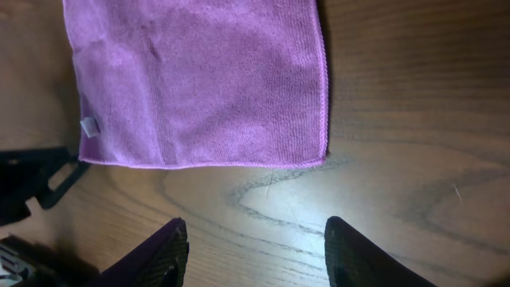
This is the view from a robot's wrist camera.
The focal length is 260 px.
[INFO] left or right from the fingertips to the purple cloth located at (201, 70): Left.
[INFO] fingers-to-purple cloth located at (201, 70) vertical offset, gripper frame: 3.4 cm up.
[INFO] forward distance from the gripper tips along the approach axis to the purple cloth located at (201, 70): 16.1 cm.
